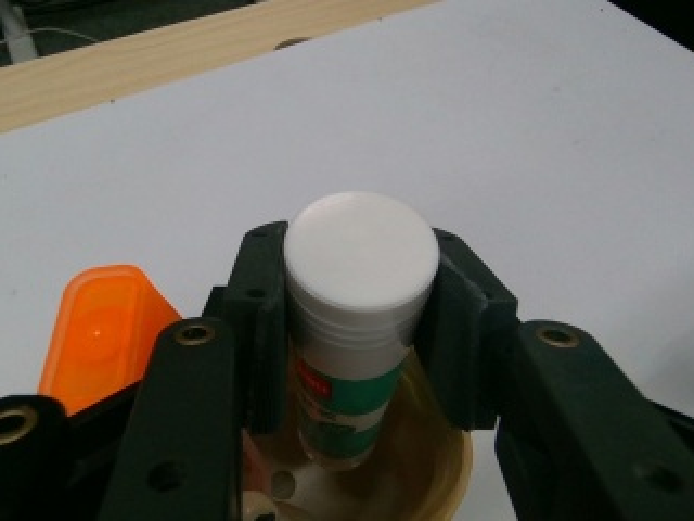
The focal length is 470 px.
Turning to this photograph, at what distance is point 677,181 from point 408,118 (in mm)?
161

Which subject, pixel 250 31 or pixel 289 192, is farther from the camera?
pixel 250 31

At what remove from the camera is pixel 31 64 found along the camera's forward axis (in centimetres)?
32.1

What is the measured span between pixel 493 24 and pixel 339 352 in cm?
35.4

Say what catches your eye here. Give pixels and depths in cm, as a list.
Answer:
- white-capped tube [356, 265]: 9.0 cm
- tan cup [439, 465]: 11.2 cm

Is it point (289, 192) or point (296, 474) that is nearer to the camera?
point (296, 474)

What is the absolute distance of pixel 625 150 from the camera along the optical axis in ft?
0.979

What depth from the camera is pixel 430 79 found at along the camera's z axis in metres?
0.318

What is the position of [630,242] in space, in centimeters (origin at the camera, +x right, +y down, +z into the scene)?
(14.9, -1.0, 25.7)

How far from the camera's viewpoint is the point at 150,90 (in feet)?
0.937

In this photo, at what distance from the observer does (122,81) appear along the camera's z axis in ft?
1.048

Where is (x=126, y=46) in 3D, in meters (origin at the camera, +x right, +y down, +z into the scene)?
(-0.165, -0.161, 0.342)

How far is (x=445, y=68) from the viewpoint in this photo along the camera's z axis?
12.89 inches

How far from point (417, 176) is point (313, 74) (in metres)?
0.106

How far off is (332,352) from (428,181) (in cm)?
19.1

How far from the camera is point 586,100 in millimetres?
322

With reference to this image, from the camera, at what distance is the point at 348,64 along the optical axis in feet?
1.047

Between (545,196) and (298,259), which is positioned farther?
(545,196)
